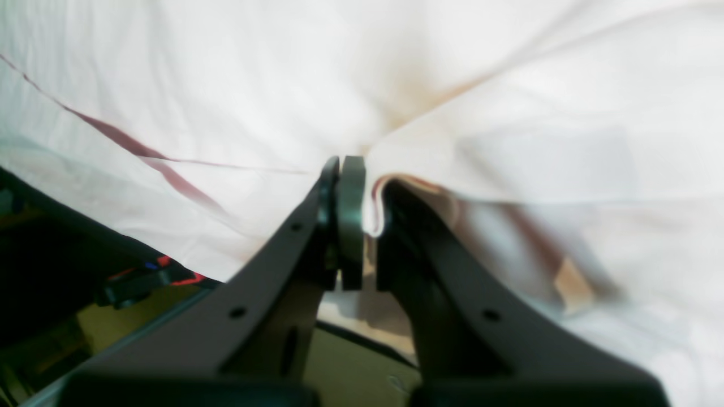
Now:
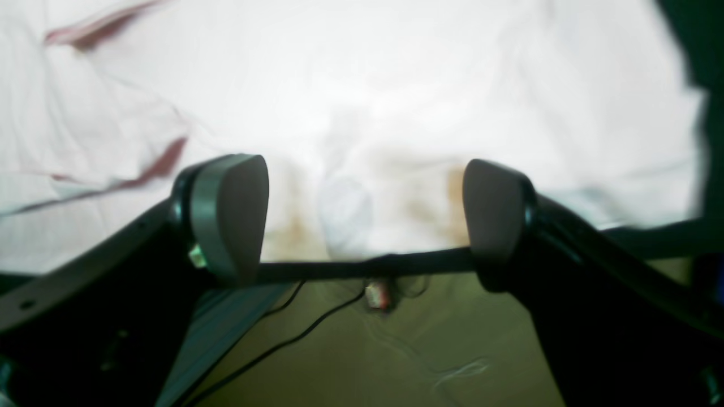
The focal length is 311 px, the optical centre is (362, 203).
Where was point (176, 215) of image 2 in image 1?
on the gripper
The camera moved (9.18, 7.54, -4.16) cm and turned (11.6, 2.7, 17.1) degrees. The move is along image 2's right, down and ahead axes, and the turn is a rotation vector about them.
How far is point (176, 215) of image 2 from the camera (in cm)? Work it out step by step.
In image 1: it moves with the camera, so can't triangulate
Depth ≈ 6.7 cm
